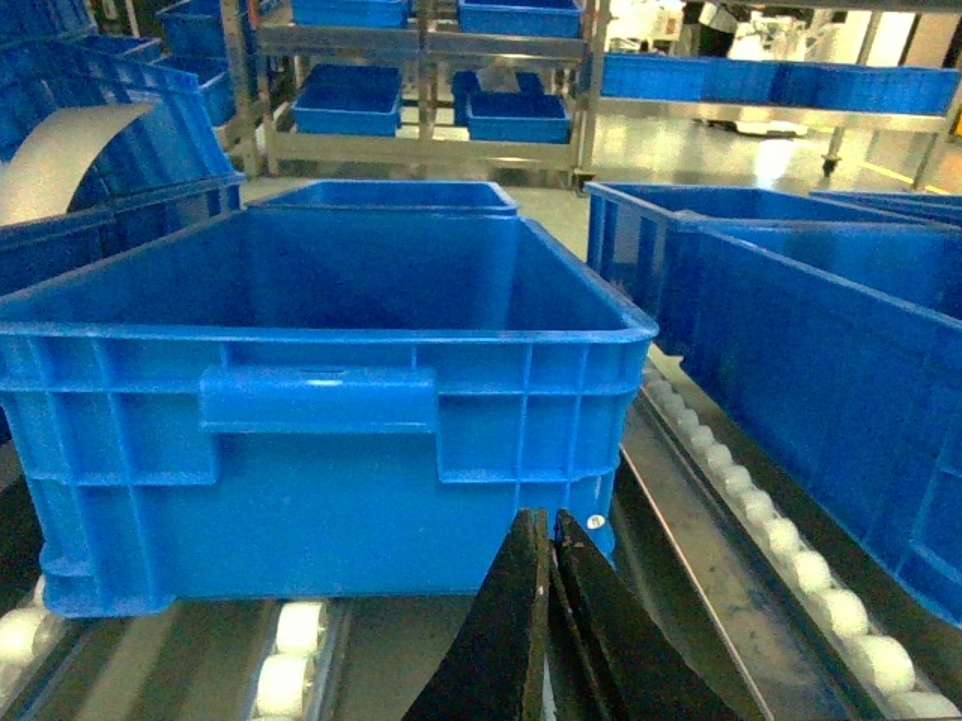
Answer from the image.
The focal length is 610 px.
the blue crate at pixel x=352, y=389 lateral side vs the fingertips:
Left.
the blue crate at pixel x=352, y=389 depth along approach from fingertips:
0.147 m.
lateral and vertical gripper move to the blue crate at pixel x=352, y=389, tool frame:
0.069 m to the left, then 0.069 m down.
